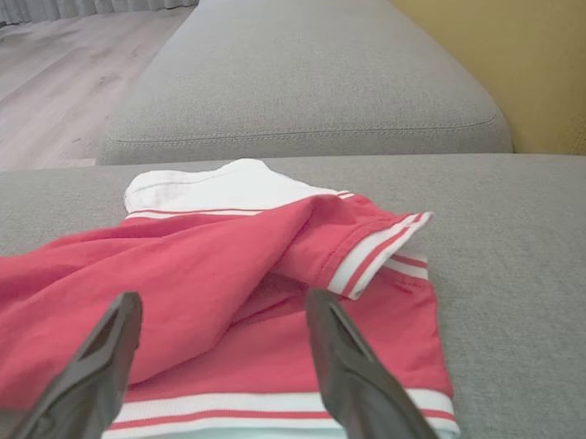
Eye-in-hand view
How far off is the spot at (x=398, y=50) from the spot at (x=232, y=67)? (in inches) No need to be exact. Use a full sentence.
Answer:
The actual distance between the spot at (x=232, y=67) and the spot at (x=398, y=50) is close to 10 in.
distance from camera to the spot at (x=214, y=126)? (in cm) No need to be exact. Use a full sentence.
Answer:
From the lens, the spot at (x=214, y=126) is about 54 cm away.
